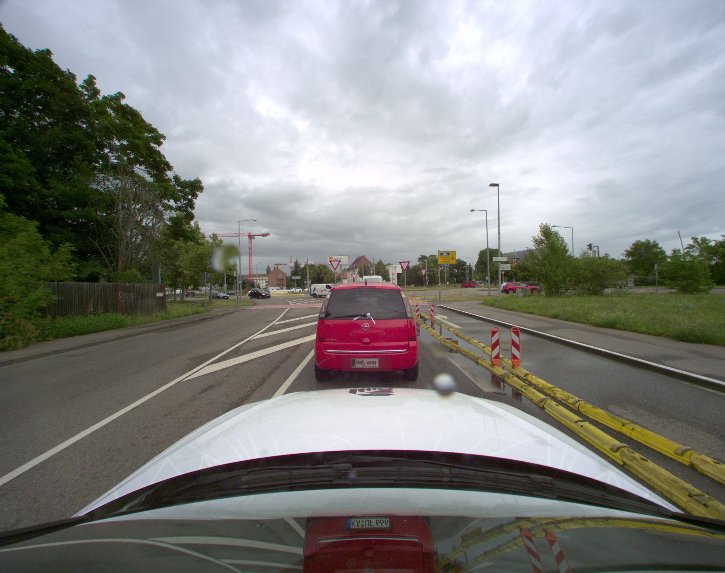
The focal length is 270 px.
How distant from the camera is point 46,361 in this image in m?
6.75

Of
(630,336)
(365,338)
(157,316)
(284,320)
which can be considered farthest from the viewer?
(157,316)

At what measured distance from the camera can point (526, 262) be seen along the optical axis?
75.7ft

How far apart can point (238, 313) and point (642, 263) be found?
95259 millimetres

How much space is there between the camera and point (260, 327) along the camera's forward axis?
1128 cm

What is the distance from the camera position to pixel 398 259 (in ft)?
63.1

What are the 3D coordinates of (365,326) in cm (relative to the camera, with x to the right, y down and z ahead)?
(-3, 61, 402)

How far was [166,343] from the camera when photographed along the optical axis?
27.6 ft

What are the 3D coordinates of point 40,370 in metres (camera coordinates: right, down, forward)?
(-7.01, 1.82, 5.82)

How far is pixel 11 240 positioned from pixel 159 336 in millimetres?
6939

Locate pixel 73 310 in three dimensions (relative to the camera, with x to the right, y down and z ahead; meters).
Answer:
(-11.68, 1.00, 10.77)

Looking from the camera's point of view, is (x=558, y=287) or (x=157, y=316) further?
(x=558, y=287)

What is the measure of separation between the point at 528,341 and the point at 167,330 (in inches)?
540

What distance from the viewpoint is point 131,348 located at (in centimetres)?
792

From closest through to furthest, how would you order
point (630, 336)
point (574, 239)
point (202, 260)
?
point (630, 336)
point (202, 260)
point (574, 239)

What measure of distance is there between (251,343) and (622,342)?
9400mm

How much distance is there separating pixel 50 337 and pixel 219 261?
25.1 m

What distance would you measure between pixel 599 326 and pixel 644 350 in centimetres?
302

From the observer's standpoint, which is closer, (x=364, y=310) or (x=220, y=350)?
(x=364, y=310)

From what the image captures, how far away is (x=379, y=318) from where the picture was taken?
4073mm

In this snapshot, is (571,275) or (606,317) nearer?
(606,317)

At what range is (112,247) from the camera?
15235 mm

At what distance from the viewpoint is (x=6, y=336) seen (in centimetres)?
796
